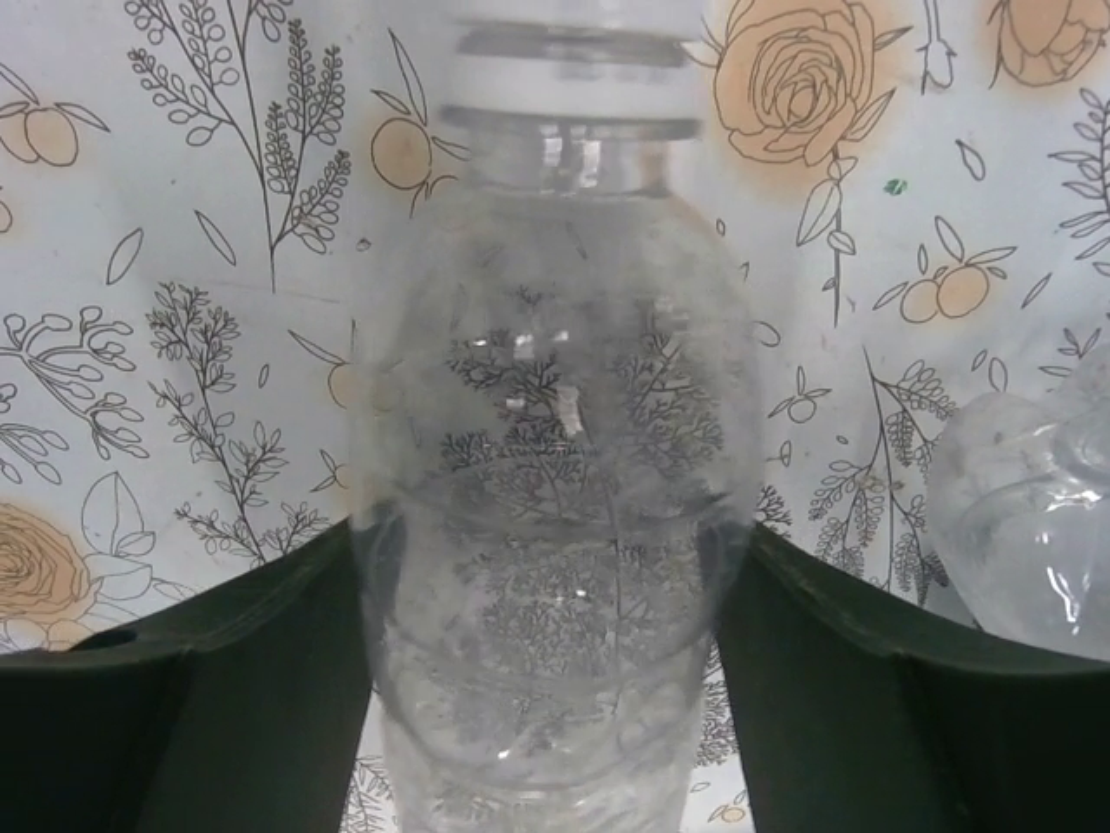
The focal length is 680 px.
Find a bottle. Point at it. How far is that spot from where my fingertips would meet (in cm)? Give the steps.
Where the fingertips would meet: at (549, 511), depth ≈ 14.9 cm
Bottle: at (557, 452), depth ≈ 14.5 cm
Forward = object depth - fingertip depth = 14.5 - 14.9 = -0.4 cm
Right of the fingertips ≈ 0.2 cm
Down from the fingertips ≈ -1.3 cm
Distance = sqrt(forward^2 + right^2 + down^2) = sqrt((-0.4)^2 + 0.2^2 + (-1.3)^2) = 1.4 cm
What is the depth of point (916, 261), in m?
0.126
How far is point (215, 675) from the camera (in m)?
0.069
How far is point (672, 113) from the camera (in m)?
0.113
